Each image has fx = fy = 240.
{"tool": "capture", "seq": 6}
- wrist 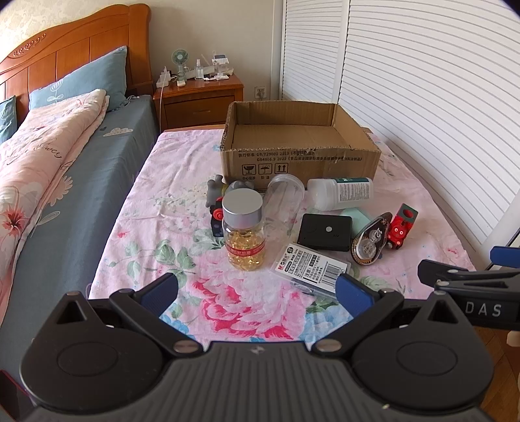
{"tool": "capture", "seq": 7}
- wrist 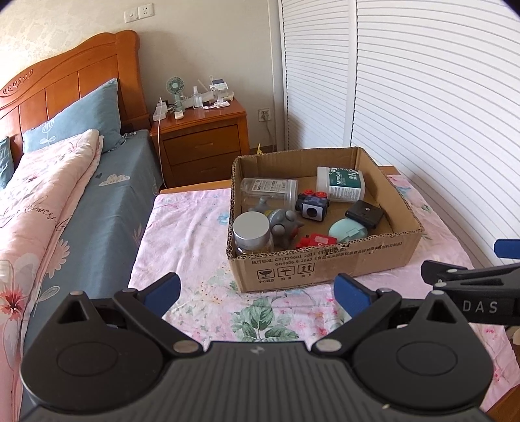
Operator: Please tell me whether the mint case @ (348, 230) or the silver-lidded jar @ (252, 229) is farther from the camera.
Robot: The mint case.
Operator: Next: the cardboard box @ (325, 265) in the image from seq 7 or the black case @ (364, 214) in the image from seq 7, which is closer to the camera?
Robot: The cardboard box.
